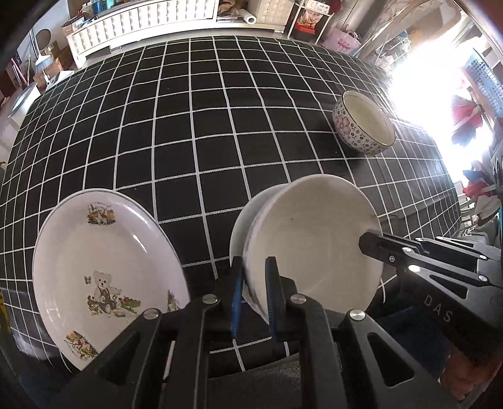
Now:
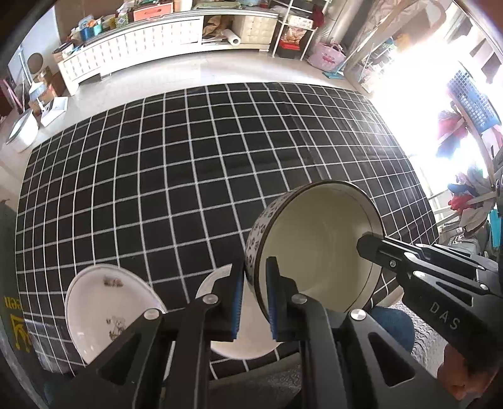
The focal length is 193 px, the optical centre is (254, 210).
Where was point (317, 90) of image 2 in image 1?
[347, 58]
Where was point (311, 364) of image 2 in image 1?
on the gripper
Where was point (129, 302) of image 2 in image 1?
[136, 246]
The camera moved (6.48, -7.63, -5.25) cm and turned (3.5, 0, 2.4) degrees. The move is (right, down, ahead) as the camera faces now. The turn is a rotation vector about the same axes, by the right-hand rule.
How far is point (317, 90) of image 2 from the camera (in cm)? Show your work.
Match in image 1: (347, 58)
Lens distortion: too large to triangulate
Estimated depth ≈ 44.3 cm
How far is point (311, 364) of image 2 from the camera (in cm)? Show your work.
Match in image 1: it moves with the camera, so can't triangulate
Estimated depth ≈ 4.2 cm
